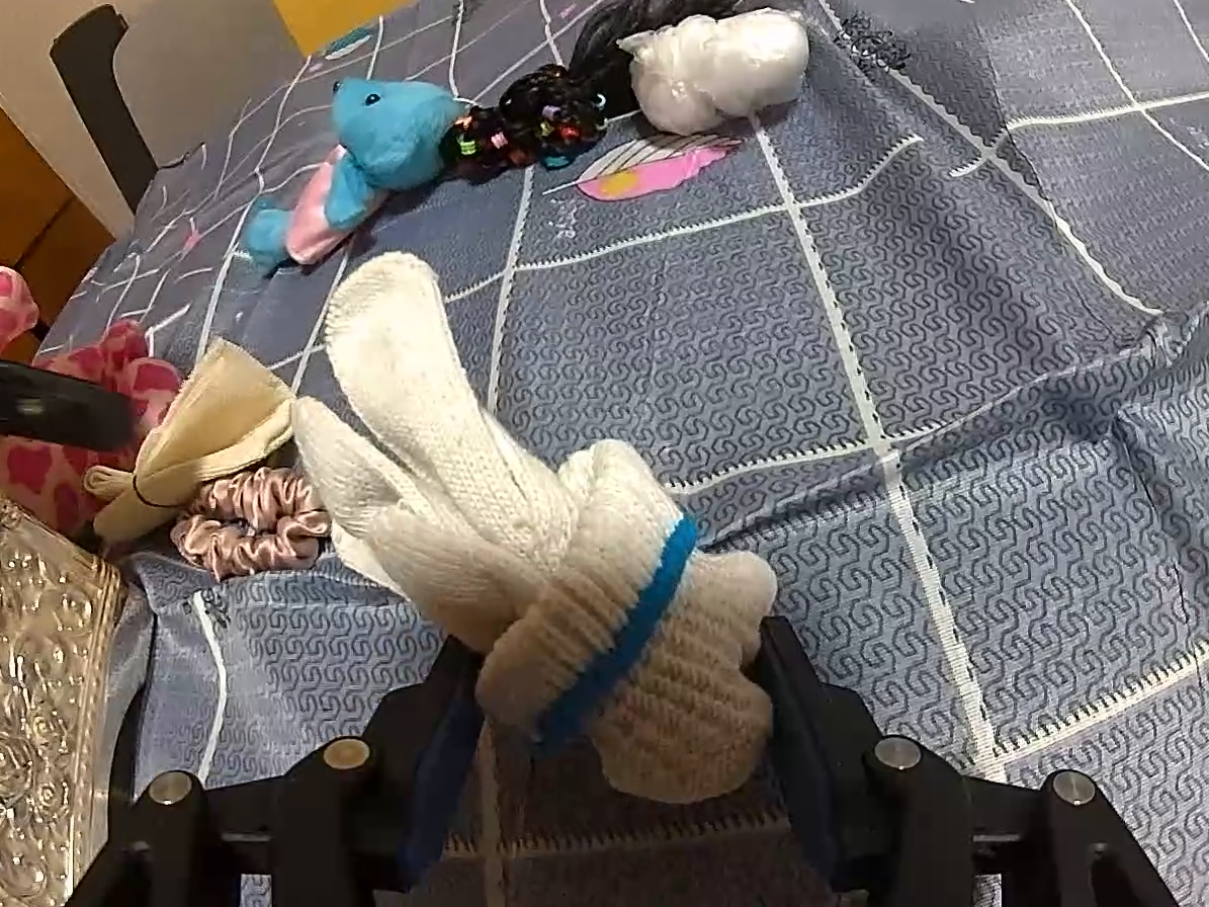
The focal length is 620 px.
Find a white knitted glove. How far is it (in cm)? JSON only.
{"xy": [620, 635], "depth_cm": 8.8}
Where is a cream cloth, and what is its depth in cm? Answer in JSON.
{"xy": [227, 420], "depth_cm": 19.2}
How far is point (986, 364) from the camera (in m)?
0.134
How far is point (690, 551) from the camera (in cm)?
9.8
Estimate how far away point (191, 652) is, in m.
0.172
